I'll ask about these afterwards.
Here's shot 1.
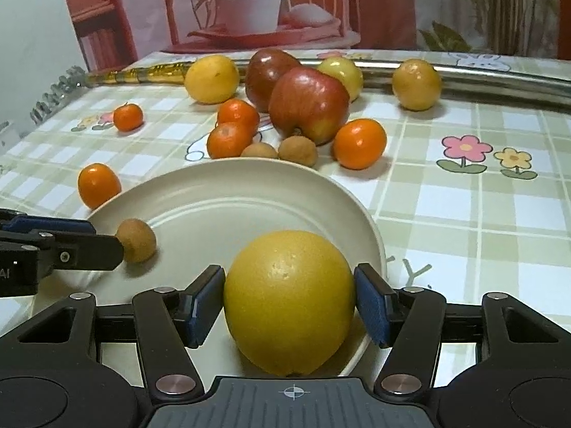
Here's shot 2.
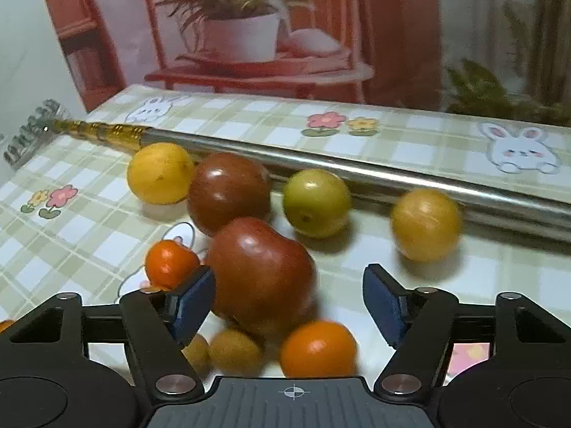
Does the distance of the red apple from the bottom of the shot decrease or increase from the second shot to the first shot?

Increase.

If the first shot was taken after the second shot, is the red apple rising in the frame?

Yes.

